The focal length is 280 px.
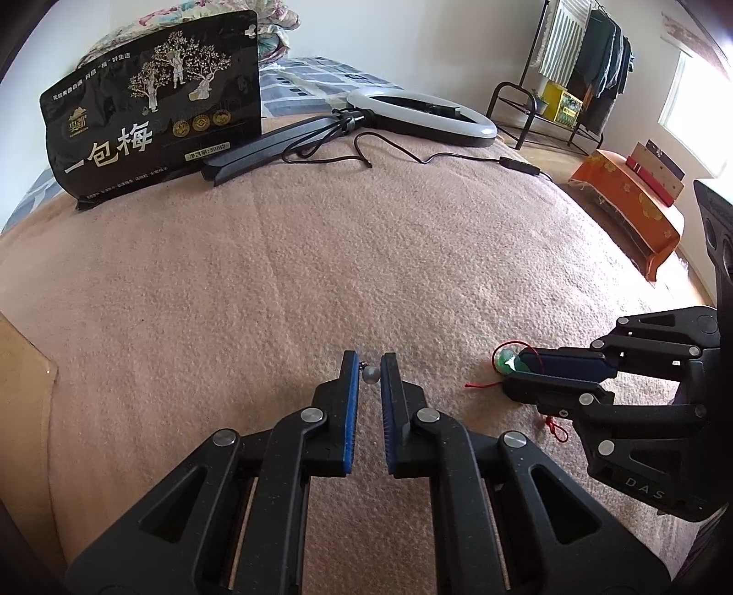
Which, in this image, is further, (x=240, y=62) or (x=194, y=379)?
(x=240, y=62)

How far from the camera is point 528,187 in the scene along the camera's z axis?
299 millimetres

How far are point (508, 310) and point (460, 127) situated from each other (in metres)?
0.278

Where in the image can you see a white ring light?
[421, 116]

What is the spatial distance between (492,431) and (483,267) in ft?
0.377

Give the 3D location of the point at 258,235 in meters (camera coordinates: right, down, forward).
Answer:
(-0.075, -0.036, 0.181)

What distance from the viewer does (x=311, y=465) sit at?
0.065 meters

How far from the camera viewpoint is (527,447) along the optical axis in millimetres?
61

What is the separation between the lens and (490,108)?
144.3cm

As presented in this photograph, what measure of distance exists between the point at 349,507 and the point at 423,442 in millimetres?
56

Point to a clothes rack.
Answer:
[582,59]

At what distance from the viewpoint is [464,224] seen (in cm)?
22.2

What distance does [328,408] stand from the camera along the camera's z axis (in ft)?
0.278

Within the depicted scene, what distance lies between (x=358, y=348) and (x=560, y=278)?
181mm

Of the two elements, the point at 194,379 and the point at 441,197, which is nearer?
the point at 194,379

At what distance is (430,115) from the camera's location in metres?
0.313

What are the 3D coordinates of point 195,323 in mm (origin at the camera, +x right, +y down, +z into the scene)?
(-94, 19, 133)

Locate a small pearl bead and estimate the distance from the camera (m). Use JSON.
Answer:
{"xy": [370, 374], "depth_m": 0.125}

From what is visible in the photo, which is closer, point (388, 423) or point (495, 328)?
point (388, 423)

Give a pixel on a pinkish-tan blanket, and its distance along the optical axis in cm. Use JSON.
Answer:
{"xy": [320, 256], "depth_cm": 17.5}

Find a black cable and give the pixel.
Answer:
(483, 159)

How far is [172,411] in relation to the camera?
10.2 cm

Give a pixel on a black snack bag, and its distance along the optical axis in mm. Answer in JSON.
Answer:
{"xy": [150, 127], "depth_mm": 165}
